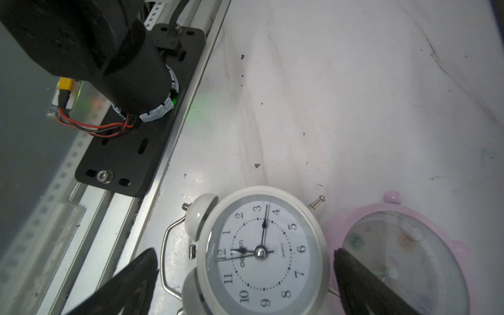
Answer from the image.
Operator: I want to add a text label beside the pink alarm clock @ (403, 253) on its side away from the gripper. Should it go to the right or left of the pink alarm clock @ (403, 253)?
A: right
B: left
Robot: A
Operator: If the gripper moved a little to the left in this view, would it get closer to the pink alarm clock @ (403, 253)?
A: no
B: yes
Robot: A
